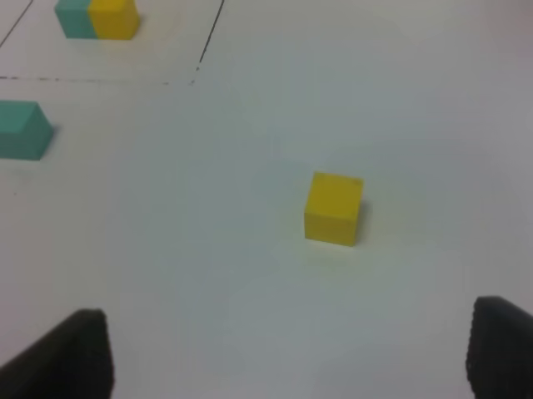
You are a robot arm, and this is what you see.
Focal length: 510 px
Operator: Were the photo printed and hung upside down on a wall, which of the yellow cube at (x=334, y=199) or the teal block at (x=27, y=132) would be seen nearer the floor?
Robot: The teal block.
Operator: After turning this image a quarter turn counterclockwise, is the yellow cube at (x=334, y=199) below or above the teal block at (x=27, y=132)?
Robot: Above.
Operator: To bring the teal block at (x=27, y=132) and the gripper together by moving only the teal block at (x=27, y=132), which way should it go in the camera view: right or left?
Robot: Right.
